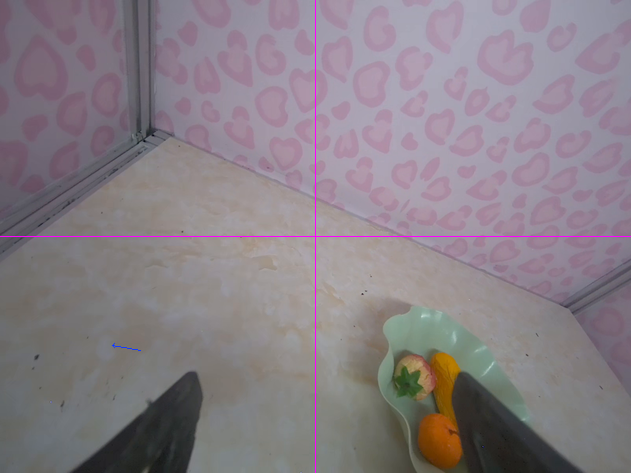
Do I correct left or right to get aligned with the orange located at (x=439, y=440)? I'm going with right.
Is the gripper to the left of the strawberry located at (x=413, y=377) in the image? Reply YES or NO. YES.
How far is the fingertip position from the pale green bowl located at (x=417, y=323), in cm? It measures 34.4 centimeters.
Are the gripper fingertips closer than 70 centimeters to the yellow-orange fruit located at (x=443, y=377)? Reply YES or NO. YES.
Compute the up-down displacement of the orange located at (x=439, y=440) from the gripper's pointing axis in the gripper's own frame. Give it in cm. Estimate: 24.2 centimeters down.
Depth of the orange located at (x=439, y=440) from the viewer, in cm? The depth is 30.2 centimeters.
